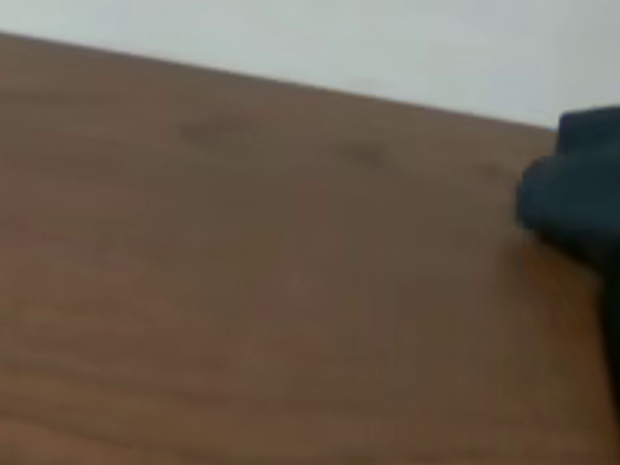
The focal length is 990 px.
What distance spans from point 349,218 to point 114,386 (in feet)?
0.576

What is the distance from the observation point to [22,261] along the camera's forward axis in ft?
1.310

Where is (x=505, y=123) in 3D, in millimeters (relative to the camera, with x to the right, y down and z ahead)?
(114, -66, 630)

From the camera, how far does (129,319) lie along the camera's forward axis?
0.387 m

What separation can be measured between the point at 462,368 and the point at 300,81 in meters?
0.252

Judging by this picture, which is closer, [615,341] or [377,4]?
[615,341]

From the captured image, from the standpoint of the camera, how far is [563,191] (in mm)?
494

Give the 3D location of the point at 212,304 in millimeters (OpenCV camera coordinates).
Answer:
(-41, 29, 407)

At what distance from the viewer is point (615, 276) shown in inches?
18.68

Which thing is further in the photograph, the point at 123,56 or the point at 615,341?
the point at 123,56

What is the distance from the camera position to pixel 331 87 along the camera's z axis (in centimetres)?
61.4

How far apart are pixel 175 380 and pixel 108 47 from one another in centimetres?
29.1

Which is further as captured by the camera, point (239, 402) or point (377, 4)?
point (377, 4)

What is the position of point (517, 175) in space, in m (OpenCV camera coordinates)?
(0.110, -0.031, 0.572)

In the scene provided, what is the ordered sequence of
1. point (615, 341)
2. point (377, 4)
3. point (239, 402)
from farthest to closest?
point (377, 4) > point (615, 341) > point (239, 402)

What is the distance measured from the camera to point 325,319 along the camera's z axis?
16.49 inches

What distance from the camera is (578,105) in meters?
0.632

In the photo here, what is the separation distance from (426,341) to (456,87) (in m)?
0.239

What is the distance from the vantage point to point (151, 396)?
0.353 m

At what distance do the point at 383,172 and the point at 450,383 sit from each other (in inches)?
6.49

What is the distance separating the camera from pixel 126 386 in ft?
1.163

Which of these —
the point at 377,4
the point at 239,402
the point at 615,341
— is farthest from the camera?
the point at 377,4

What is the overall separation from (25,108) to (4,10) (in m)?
0.099
